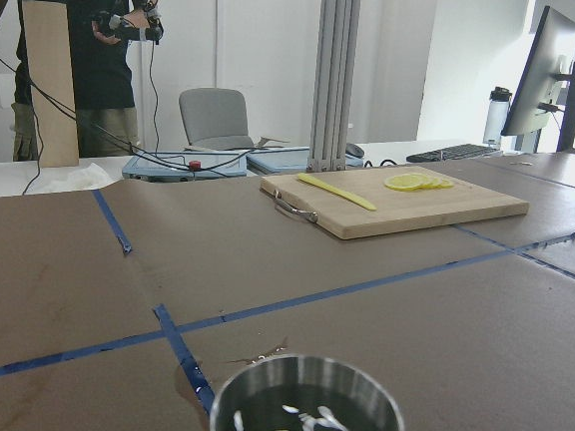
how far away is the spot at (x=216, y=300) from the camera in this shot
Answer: around 398 mm
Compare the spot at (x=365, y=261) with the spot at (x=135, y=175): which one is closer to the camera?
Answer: the spot at (x=365, y=261)
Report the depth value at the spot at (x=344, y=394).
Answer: around 293 mm
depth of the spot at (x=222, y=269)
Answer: around 454 mm
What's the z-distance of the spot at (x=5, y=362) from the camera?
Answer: around 306 mm
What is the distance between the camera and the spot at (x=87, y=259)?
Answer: around 459 mm
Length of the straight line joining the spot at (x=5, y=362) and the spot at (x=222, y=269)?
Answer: around 198 mm
